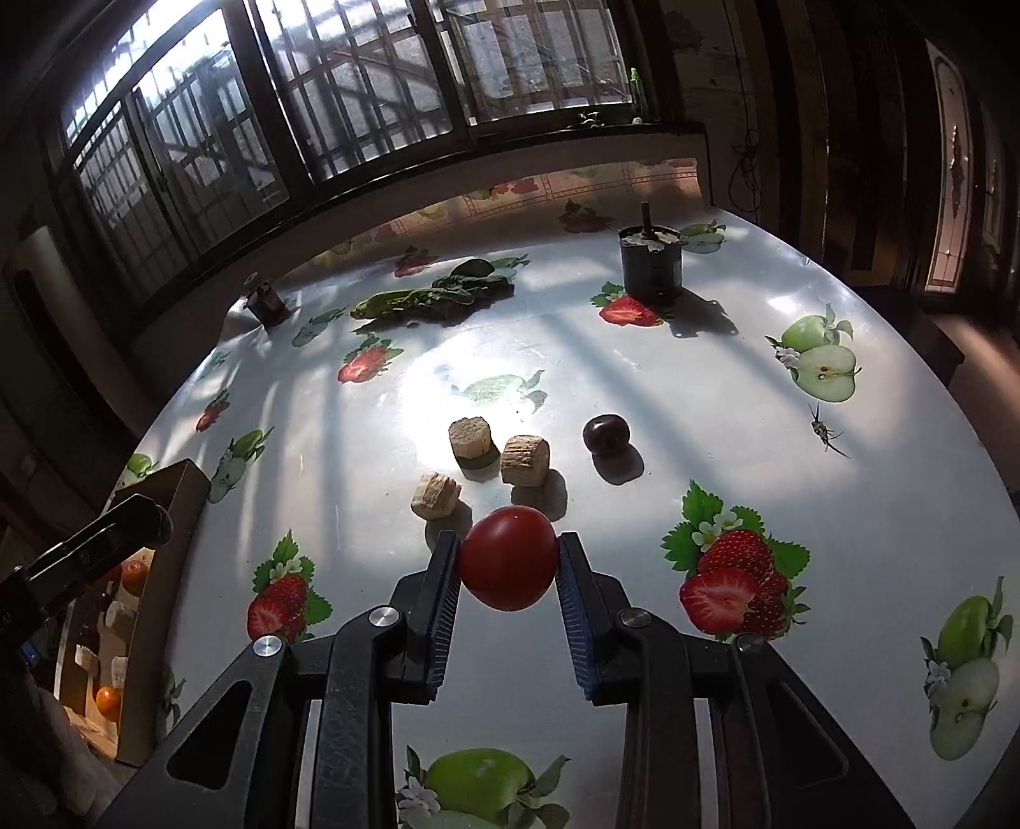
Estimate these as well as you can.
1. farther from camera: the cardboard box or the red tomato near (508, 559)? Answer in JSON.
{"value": "cardboard box"}
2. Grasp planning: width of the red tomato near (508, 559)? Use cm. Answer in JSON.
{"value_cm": 2.7}
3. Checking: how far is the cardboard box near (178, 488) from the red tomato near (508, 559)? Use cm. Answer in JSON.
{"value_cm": 33.6}
